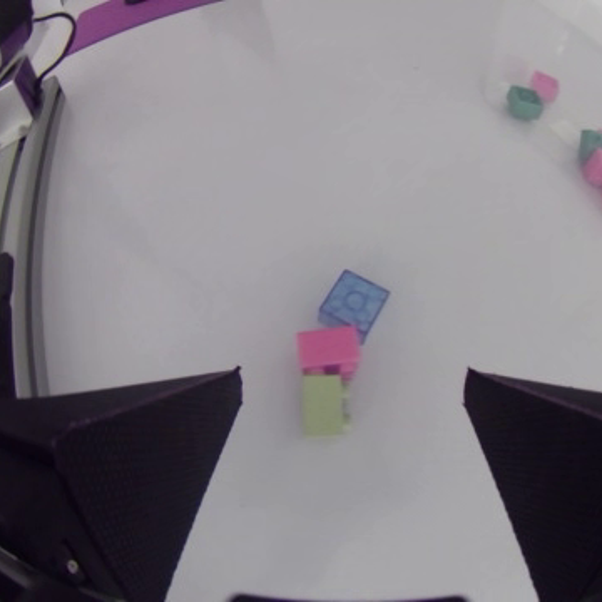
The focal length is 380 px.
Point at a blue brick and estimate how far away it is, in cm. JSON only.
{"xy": [353, 301], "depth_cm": 22.2}
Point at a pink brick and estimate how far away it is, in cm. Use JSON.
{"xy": [326, 350], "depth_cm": 19.5}
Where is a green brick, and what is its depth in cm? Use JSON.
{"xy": [325, 407], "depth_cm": 18.1}
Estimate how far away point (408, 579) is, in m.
0.17
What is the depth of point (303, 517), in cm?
17.9
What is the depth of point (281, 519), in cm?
17.7
